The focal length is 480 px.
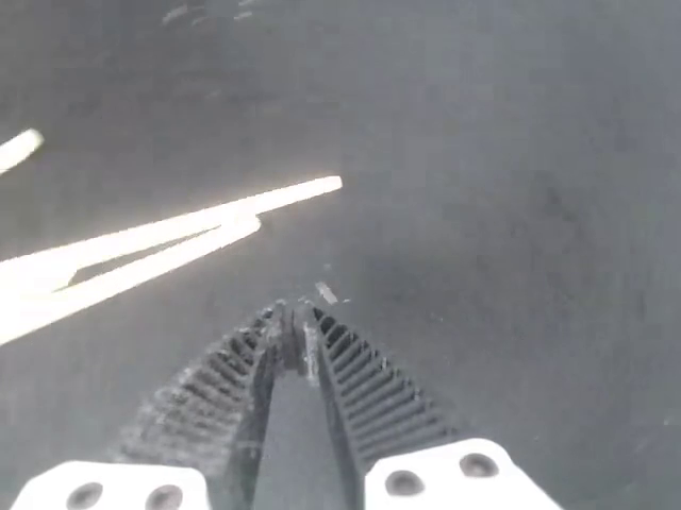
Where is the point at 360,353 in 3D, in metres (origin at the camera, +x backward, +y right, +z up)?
(-0.110, 0.006, -0.024)

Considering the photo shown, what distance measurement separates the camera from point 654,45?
178 mm

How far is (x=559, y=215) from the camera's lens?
0.175 meters

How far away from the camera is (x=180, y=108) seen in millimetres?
159

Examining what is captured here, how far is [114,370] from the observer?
0.158 metres

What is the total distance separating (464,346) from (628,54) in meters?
0.122

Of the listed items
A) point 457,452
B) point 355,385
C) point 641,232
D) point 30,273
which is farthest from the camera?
point 641,232

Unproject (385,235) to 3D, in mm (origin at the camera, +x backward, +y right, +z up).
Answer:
(-168, 18, 4)

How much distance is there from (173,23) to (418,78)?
83 mm

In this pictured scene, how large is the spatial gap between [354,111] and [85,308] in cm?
11.0

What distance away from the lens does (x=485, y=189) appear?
0.171 m

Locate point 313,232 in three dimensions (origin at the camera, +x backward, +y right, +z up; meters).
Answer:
(-0.165, -0.007, 0.005)

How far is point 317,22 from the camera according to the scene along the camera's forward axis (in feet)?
0.536

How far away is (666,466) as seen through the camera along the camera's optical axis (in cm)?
18.4

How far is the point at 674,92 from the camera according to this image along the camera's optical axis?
0.179 meters

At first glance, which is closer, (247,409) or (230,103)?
(247,409)

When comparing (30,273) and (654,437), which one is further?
(654,437)

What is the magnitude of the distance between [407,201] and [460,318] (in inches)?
1.80

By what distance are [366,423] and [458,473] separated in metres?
0.020

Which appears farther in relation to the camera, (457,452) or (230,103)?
(230,103)

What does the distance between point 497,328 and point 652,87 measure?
10.6cm

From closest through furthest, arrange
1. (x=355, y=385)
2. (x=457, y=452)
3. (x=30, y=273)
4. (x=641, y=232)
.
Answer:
(x=457, y=452) < (x=355, y=385) < (x=30, y=273) < (x=641, y=232)

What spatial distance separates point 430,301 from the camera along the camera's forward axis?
17.0 cm
